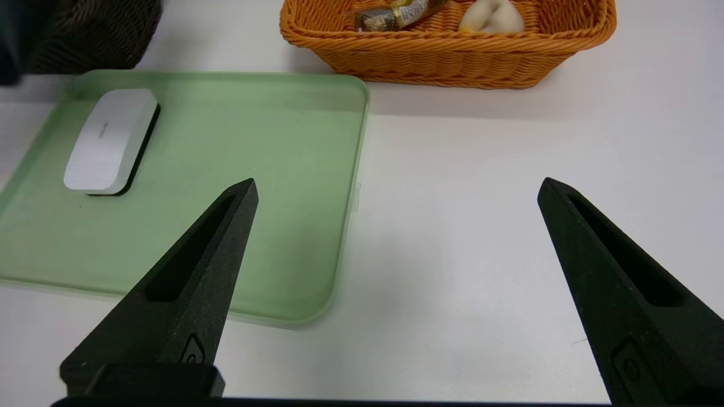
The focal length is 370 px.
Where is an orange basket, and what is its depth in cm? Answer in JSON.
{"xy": [428, 54], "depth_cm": 34.3}
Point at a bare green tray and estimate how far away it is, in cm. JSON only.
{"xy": [267, 128], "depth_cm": 40.2}
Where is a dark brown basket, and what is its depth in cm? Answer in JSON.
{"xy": [102, 31], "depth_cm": 40.5}
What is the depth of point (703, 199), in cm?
31.7
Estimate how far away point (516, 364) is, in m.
0.277
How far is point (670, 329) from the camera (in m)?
0.064
